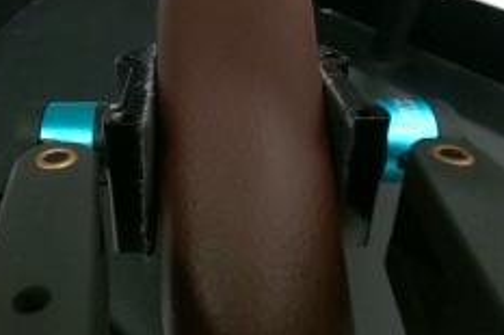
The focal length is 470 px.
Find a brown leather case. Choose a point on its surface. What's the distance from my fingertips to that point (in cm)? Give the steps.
Where the fingertips would meet: pixel (226, 137), depth ~ 11.2 cm
Brown leather case: pixel (256, 297), depth ~ 7.0 cm
Ahead = object depth - fingertip depth = 7.0 - 11.2 = -4.2 cm
Right of the fingertips ~ 0.1 cm
Down from the fingertips ~ 2.1 cm
Straight-line distance = sqrt(ahead**2 + right**2 + down**2) = sqrt((-4.2)**2 + 0.1**2 + 2.1**2) = 4.7 cm
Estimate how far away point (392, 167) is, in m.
0.084
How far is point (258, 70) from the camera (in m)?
0.086
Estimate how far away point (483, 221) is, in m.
0.061
